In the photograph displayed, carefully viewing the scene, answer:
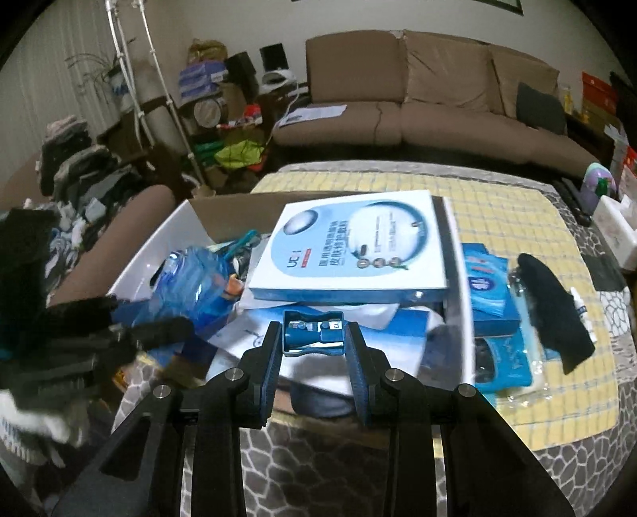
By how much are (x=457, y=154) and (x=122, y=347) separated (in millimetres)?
1148

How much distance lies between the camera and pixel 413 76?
100.1cm

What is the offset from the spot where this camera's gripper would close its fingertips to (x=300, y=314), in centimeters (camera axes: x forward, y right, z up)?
(0.1, -0.8, 0.9)

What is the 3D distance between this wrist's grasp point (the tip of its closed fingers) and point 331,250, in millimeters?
119

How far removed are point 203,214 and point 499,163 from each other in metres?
1.126

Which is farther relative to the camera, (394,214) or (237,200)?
(237,200)

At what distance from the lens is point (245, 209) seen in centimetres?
35.9

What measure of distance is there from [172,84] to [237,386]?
203.3cm

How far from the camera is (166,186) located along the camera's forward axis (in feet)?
2.587

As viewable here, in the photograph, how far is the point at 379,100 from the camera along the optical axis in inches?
47.15

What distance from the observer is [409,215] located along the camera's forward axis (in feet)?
0.760

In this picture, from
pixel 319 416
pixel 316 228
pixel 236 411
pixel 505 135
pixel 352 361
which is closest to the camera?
pixel 236 411

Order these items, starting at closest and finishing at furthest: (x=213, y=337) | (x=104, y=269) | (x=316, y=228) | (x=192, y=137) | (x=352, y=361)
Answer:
(x=352, y=361) < (x=213, y=337) < (x=316, y=228) < (x=104, y=269) < (x=192, y=137)

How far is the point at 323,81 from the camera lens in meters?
1.266

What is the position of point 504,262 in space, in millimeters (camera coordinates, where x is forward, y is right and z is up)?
(247, 250, 1)

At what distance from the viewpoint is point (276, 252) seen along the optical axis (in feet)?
0.855

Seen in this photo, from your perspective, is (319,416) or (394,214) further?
(394,214)

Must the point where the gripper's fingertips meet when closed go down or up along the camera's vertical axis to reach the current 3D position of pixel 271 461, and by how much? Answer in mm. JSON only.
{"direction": "down", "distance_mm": 167}

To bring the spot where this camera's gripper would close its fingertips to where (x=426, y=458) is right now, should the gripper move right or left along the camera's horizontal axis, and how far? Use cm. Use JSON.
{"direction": "right", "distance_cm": 2.7}

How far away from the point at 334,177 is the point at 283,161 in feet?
2.426

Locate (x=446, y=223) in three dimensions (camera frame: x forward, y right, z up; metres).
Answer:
(0.233, 0.144, 0.043)

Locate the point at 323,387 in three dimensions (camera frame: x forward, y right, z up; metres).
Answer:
(0.159, 0.008, -0.088)

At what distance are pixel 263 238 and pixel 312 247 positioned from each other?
114 mm

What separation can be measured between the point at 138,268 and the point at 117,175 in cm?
70.9

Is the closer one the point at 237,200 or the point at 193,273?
the point at 193,273

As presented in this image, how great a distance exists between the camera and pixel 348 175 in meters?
0.540

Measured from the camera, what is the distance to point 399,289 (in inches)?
7.30
